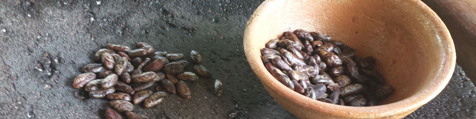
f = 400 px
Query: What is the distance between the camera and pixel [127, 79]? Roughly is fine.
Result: around 42 cm
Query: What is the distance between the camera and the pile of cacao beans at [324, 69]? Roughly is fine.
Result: around 41 cm
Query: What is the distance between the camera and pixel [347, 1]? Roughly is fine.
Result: around 45 cm
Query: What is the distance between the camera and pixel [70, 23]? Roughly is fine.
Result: around 46 cm
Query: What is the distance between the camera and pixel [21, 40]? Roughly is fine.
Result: around 41 cm
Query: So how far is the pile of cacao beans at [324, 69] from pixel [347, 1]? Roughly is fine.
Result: around 9 cm
